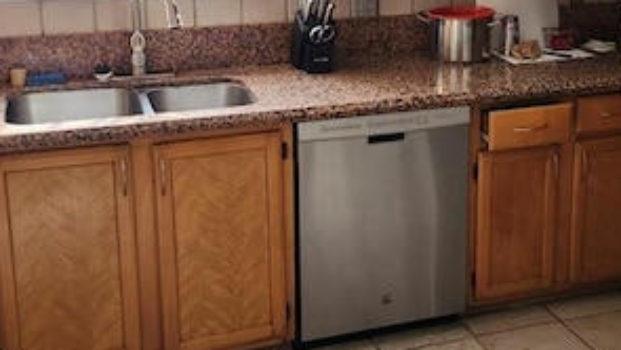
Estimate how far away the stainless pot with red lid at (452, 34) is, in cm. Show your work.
Endpoints: (419, 18), (496, 18)
Physical size ≈ 29.1 cm
Size in the image = 496 - 419 = 77 px
Focal length ≈ 880 px
Distance from the camera = focal length * physical size / size in the image = 880 * 29.1 / 77 = 332.6 cm
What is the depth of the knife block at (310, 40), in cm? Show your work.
Endpoints: (313, 22), (313, 74)
Physical size ≈ 18.6 cm
Size in the image = 74 - 22 = 52 px
Distance from the camera = focal length * physical size / size in the image = 880 * 18.6 / 52 = 314.8 cm
